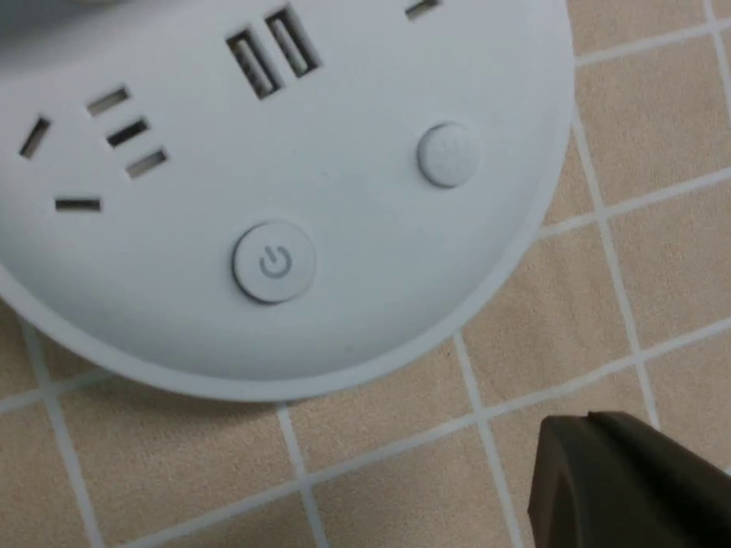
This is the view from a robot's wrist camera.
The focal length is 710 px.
I need the width of the round button. (in cm)

1.5 cm

Camera distance of the desk lamp?
A. 7.5 cm
B. 24.6 cm
C. 4.1 cm
D. 13.5 cm

D

Roughly how far is the round button seen at (275,263) from the desk lamp seen at (356,234) in the actual scene? (in cm)

1.7 cm

